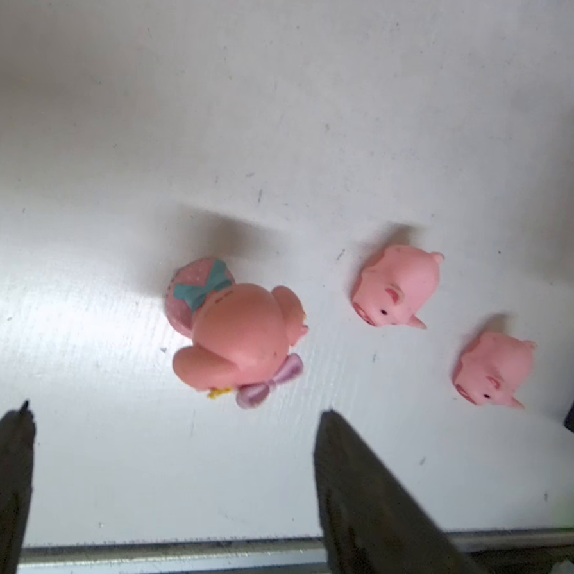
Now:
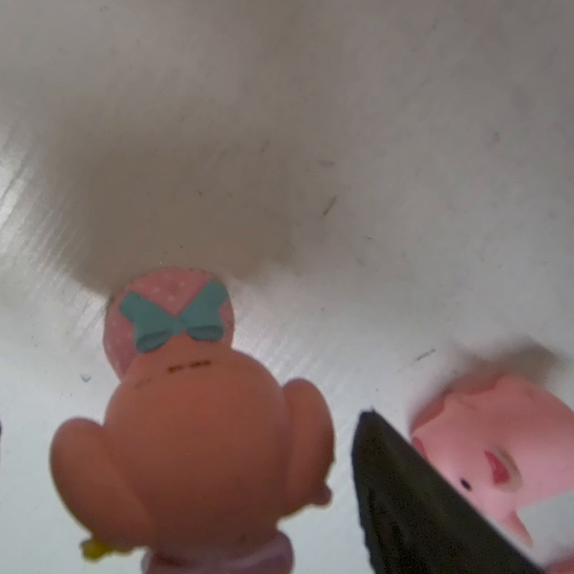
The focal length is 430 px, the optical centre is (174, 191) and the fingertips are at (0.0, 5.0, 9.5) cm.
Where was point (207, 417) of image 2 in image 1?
[240, 310]
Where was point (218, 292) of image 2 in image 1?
[220, 265]
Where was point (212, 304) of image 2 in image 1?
[220, 271]
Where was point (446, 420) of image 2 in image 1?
[364, 284]
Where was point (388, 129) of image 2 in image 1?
[274, 146]
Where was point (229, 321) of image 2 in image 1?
[232, 278]
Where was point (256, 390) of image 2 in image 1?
[256, 292]
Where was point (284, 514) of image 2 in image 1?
[291, 345]
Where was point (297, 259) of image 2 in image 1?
[255, 231]
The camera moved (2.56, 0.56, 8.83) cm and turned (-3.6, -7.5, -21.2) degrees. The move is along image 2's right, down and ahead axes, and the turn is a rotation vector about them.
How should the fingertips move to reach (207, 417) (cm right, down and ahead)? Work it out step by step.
Match in image 1: (240, 310)
Lens distortion: small
Without the rotation = (240, 310) rotated by (3.6, 7.5, 21.2) degrees = (253, 310)
Parallax in y = 310 - 417 = -107 px
Pixels from centre = 310 - 191 = 119 px
Depth = (focal length × move down - pixels from centre × move ahead) / parallax = (430 × 0.56 - 119 × 8.83) / (-107) = (240.8 - 1050.77) / (-107) = -809.97 / (-107) = 7.6 cm
Right of the camera ≈ 0.6 cm
Down from the camera ≈ 3.7 cm
Offset = (right, down, depth) - fingertips = (0.6, 3.7, 7.6) - (0.0, 5.0, 9.5) = (0.6, -1.3, -1.9) cm
Between the fingers? no
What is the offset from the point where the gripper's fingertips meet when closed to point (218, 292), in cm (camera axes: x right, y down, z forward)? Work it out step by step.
Match in image 1: (220, 265)
Lens distortion: small, but non-square pixels can throw off triangulation
Estimated depth ≈ 11.6 cm
Right of the camera ≈ 1.2 cm
Down from the camera ≈ 2.5 cm
Offset = (right, down, depth) - fingertips = (1.2, 2.5, 11.6) - (0.0, 5.0, 9.5) = (1.2, -2.5, 2.1) cm
Between the fingers? no
